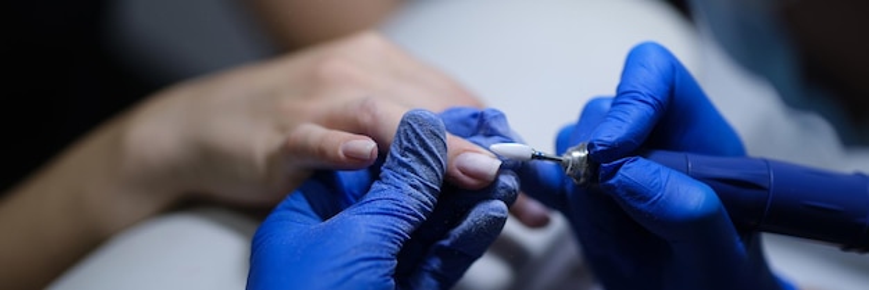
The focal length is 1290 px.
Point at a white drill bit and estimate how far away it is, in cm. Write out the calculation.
Location: (521, 151)
Endpoints: (489, 146), (562, 160)
Apparent size = sqrt((562 - 489)^2 + (160 - 146)^2) = 74 px
Real size: about 2.4 cm
Depth = focal length * real size / apparent size = 1290 * 2.4 / 74 = 41.8 cm
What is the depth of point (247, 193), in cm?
48.7
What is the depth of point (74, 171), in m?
0.544
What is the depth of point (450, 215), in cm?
42.2
